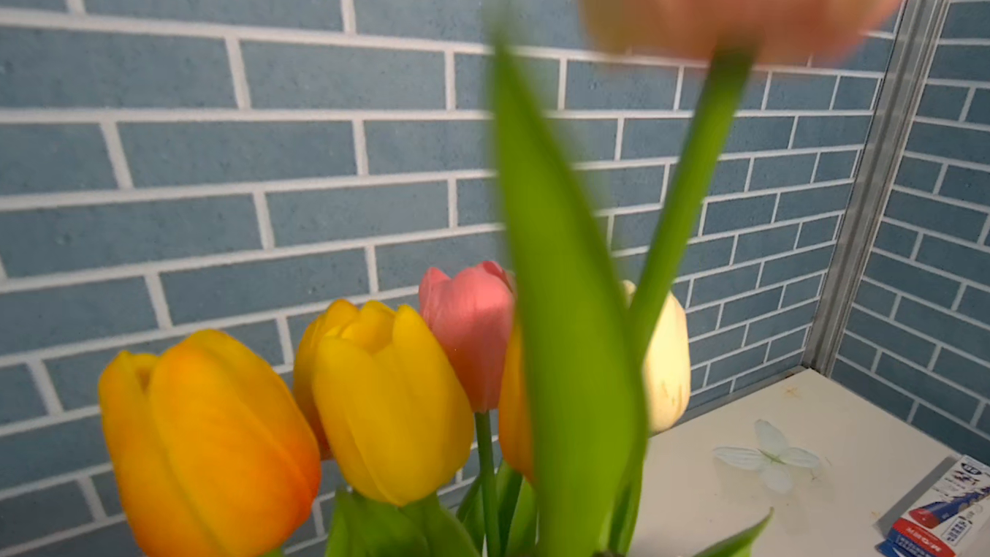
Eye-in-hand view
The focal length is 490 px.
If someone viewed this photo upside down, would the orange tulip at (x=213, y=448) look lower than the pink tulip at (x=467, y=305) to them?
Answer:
No.
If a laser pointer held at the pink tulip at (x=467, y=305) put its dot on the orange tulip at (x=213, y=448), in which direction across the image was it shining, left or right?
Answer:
Left.
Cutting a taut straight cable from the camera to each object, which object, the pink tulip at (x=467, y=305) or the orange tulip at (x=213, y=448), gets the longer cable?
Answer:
The pink tulip.
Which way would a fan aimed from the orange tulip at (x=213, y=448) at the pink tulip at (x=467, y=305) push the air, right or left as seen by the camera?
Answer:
Right.
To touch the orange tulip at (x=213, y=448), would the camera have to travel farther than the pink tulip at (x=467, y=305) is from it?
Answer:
No.
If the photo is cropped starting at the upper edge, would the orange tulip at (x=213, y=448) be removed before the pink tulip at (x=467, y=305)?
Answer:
No.
